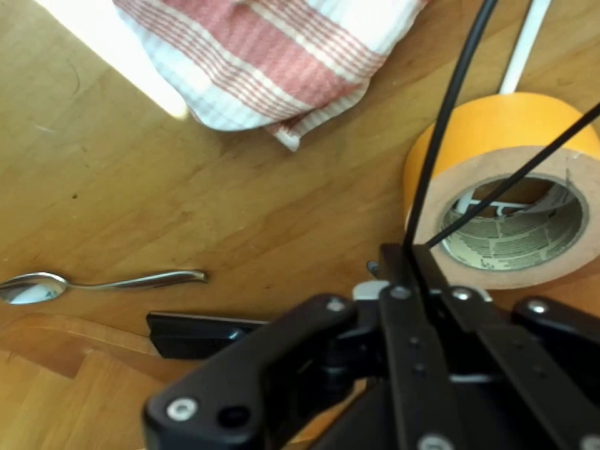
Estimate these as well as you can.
**Question:** What's the distance between the surface at (289, 334) and the spoon seen at (134, 283)? Write numbers in words.
**Answer:** Thirty-six centimetres

**Question:** Please report the distance between the lens and the orange tape roll seen at (509, 128). Write numbers in words.
**Answer:** Twenty-three centimetres

**Question:** Which is farther from the spot the photo was taken from, the spoon seen at (134, 283) or the surface at (120, 130)?
**Answer:** The spoon seen at (134, 283)

**Question:** Which of the surface at (403, 368) and the surface at (69, 271) is at the greater distance from the camera?
**Answer:** The surface at (69, 271)

**Question:** Is the surface at (16, 160) at less than 15 centimetres from the camera?
**Answer:** Nope

**Question:** How far off is the surface at (148, 65) from whoever took this picture? Write numbers in words.
**Answer:** Twenty-seven centimetres

**Question:** How much distance separates the camera from the surface at (289, 334)? Write numbers in words.
**Answer:** Eleven centimetres

**Question:** I'd like the distance from the camera to the surface at (305, 118). Write numbers in words.
**Answer:** Twenty-seven centimetres

